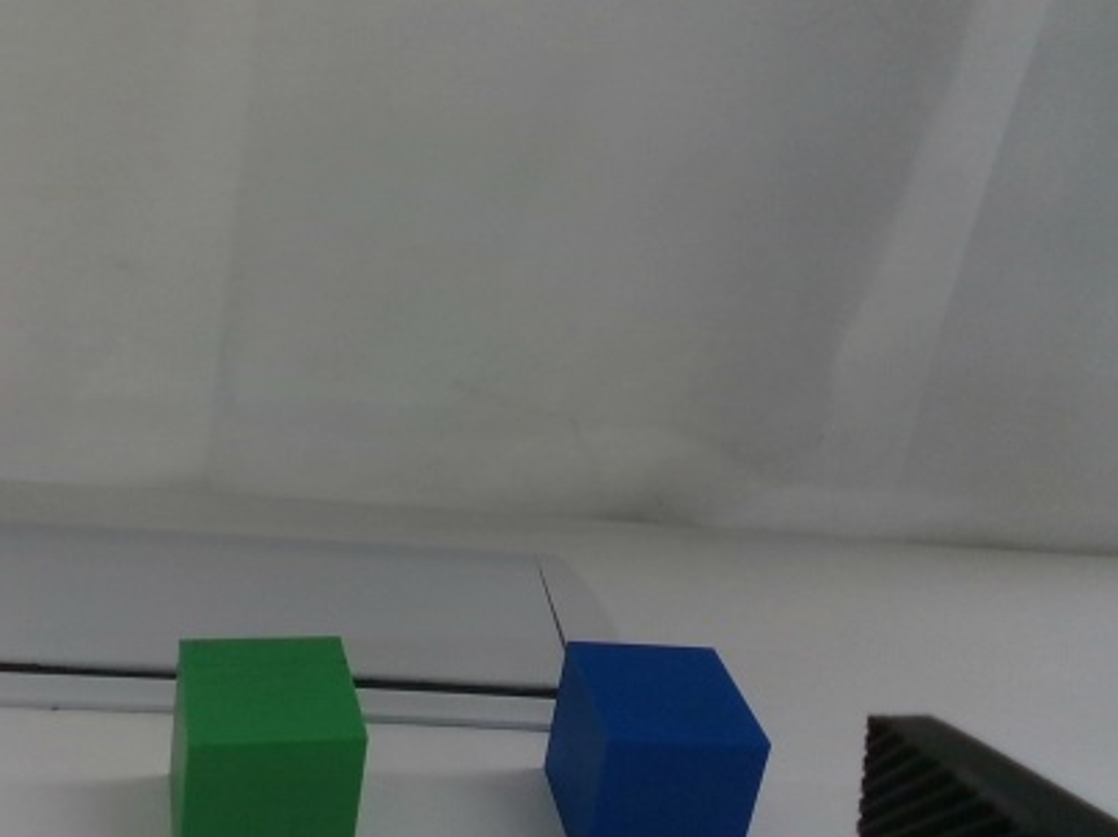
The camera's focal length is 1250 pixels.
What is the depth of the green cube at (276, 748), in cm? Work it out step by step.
Physical size ≈ 4.9 cm
Endpoints: (174, 748), (367, 748)
Size in pixels = 367 - 174 = 193 px
Depth = focal length · physical size / size in pixels = 1250 · 4.9 / 193 = 31.7 cm
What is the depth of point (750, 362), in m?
0.569
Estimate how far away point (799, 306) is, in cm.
55.9
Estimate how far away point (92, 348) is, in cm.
53.5
